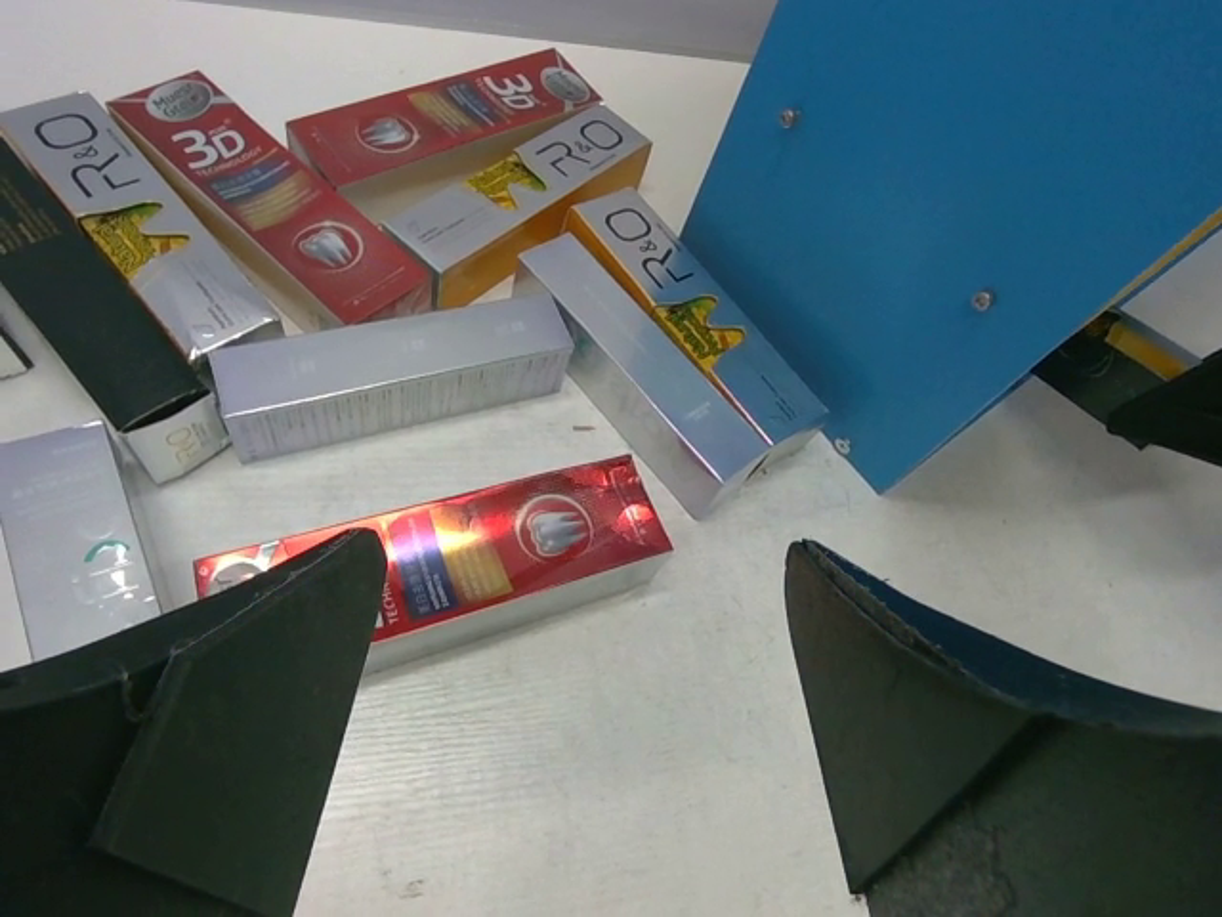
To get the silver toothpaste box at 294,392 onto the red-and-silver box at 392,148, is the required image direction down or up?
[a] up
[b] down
a
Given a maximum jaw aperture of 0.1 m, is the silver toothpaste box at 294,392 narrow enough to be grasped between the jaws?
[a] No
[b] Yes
b
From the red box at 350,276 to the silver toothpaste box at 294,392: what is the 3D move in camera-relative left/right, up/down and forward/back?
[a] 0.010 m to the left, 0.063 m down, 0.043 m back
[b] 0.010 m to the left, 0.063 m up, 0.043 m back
a
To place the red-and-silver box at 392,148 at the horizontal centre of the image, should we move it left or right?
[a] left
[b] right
b
